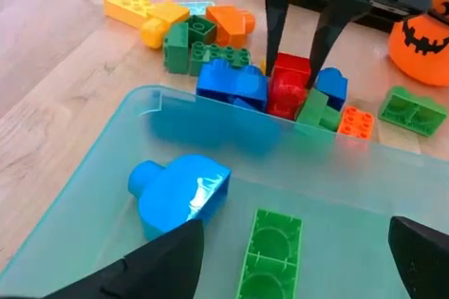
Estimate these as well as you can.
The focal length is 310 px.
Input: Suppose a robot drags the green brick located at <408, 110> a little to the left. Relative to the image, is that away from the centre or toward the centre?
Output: toward the centre
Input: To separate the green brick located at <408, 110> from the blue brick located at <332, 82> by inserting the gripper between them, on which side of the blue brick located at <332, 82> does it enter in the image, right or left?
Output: right
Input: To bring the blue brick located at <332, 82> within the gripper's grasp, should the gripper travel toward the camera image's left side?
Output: no
